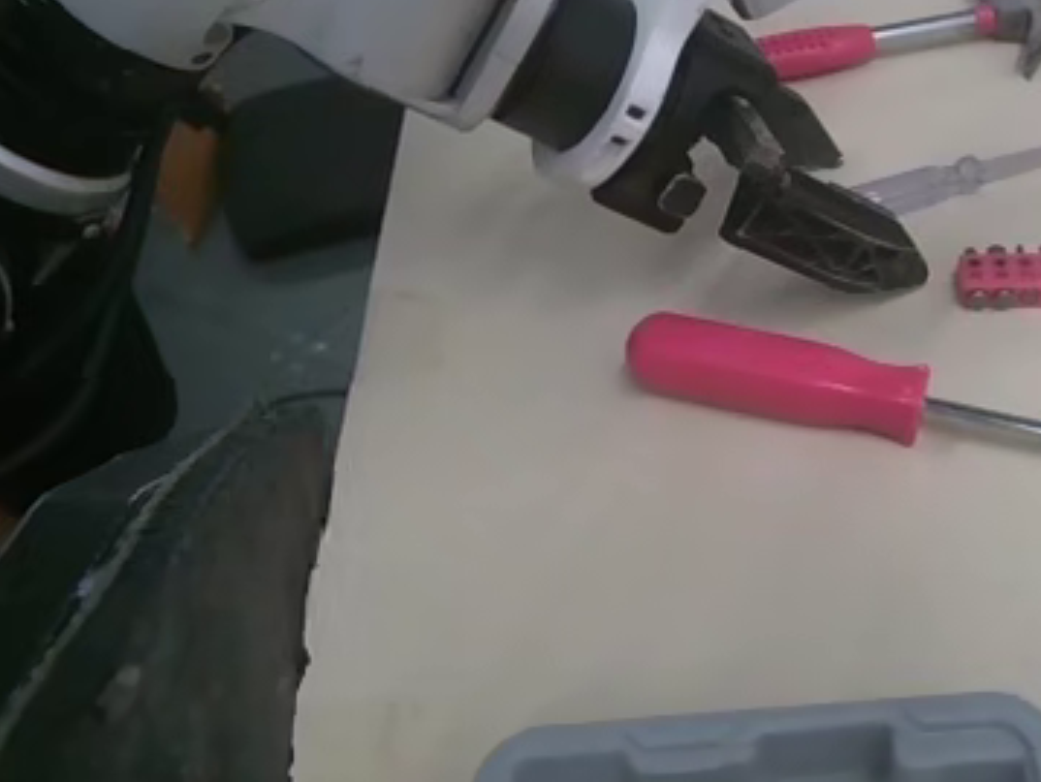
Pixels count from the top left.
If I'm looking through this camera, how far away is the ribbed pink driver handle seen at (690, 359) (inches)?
Depth: 13.0 in.
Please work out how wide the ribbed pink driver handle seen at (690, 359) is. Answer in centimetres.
That'd be about 2.3 cm.
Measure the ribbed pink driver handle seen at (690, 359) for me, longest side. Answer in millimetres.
Estimated 85 mm.
